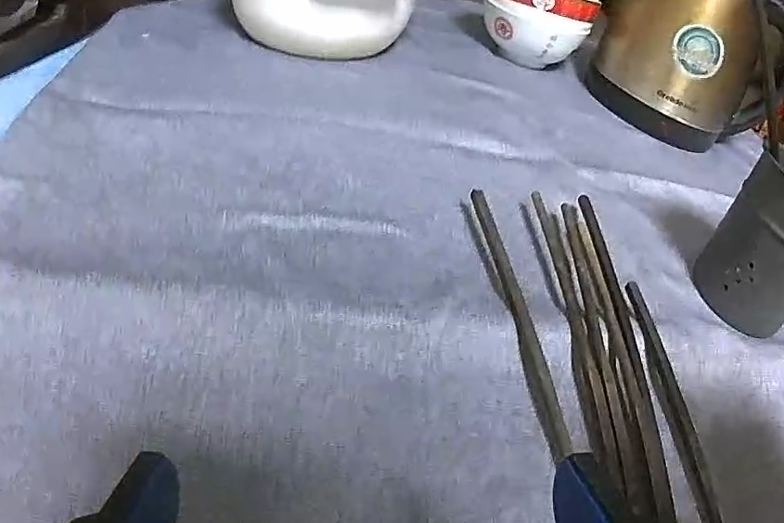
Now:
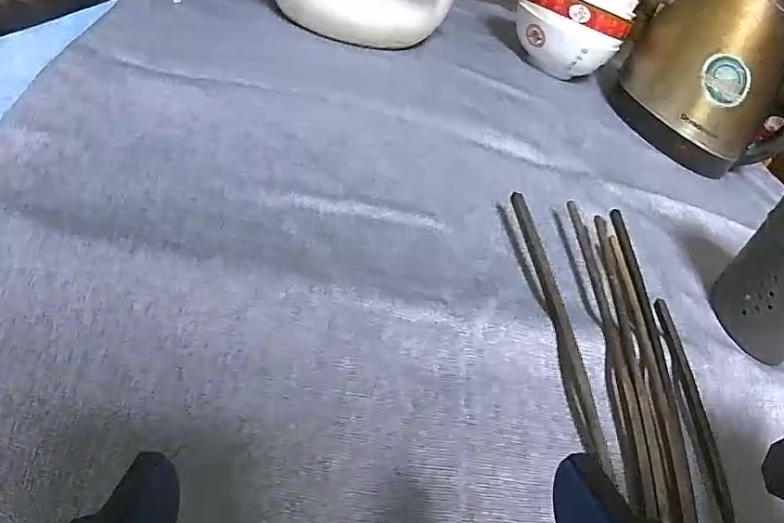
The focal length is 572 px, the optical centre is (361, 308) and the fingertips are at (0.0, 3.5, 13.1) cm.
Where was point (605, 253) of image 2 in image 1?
[571, 240]
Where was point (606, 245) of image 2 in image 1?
[572, 232]
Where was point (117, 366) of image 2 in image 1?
[87, 393]
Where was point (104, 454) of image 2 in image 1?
[77, 474]
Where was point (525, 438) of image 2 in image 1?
[484, 434]
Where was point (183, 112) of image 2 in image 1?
[148, 146]
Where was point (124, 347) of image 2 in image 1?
[93, 375]
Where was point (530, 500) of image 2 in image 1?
[489, 496]
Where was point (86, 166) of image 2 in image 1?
[57, 209]
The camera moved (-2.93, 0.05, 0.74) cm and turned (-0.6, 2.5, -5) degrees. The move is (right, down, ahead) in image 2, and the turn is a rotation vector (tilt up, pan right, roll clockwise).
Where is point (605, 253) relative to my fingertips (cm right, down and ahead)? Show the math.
In image 1: (571, 240)
Lens distortion: too large to triangulate
Depth by eye ≈ 29.7 cm
Right of the camera ≈ 13.6 cm
Down from the camera ≈ -3.1 cm
From the fingertips = (right, down, depth) - fingertips = (13.6, -3.1, 29.7) - (0.0, 3.5, 13.1) = (13.6, -6.6, 16.6) cm
Would the fingertips close on that exact spot? no
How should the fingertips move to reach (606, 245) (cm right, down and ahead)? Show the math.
In image 1: (572, 232)
Lens distortion: too large to triangulate
Depth by eye ≈ 29.9 cm
Right of the camera ≈ 13.8 cm
Down from the camera ≈ -3.5 cm
From the fingertips = (right, down, depth) - fingertips = (13.8, -3.5, 29.9) - (0.0, 3.5, 13.1) = (13.8, -7.0, 16.8) cm
Would the fingertips close on that exact spot? no
